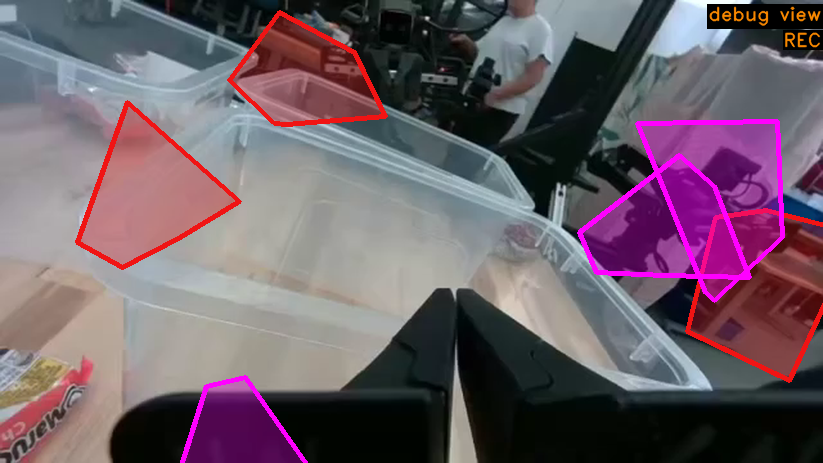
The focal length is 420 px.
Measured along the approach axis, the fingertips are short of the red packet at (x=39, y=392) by seven centimetres.
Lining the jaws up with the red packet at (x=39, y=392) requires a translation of twenty centimetres to the left and nine centimetres down.
